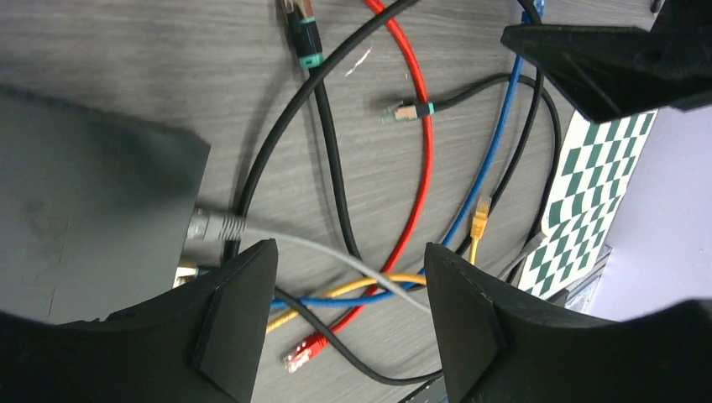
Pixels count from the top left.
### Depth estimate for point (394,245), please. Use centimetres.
30.7

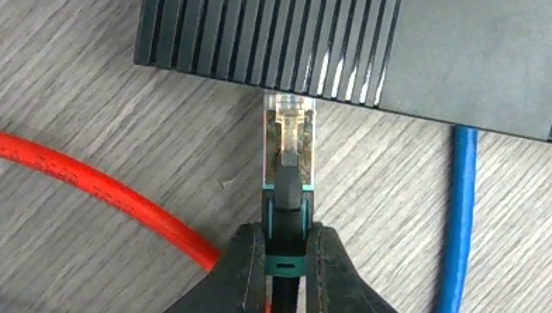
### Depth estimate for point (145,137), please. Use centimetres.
15.0

